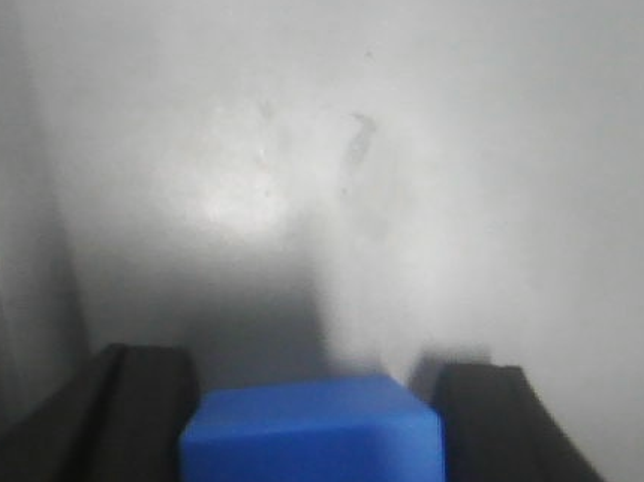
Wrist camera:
What is the depth value of the spot at pixel (234, 380) in inches? Just the number.
5.1
Estimate, in the real 3D scene, the distance from the spot at pixel (234, 380) to the spot at pixel (509, 371). [inches] Just the number.
1.9
Order the spot at pixel (556, 20) and the spot at pixel (509, 371) by distance to the camera: which is closest?
spot at pixel (509, 371)
The spot at pixel (3, 114) — depth in inches? Just the number.
4.9
